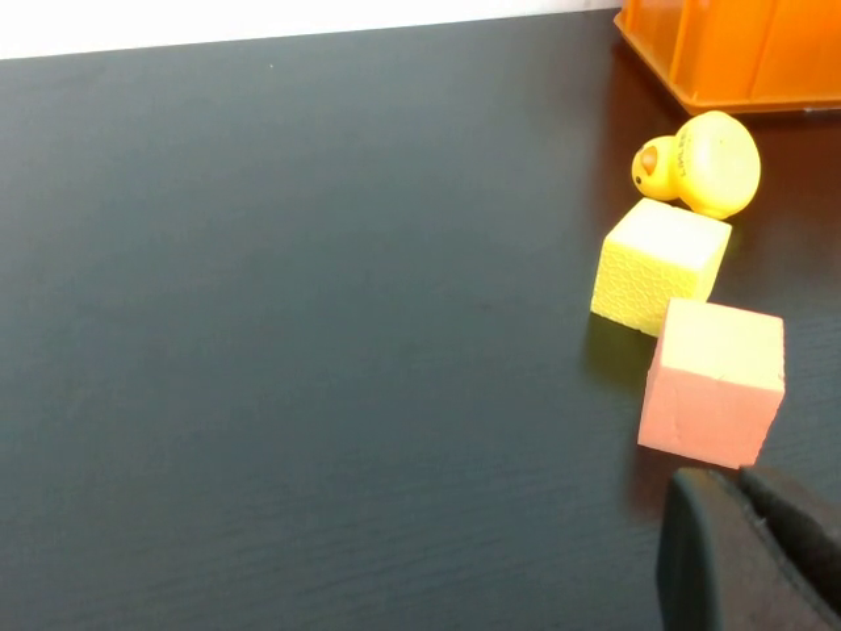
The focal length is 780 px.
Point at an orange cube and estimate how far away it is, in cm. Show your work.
Pixel: (710, 381)
Edge pixels: (699, 459), (733, 308)
Span in pixels = √((733 - 699)² + (459 - 308)²) = 155 px
Real span ≈ 4.8 cm
Distance = focal length · real span / span in pixels = 780 · 4.8 / 155 = 24.2 cm
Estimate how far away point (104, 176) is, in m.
0.377
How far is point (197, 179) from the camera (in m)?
0.374
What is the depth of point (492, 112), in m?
0.422
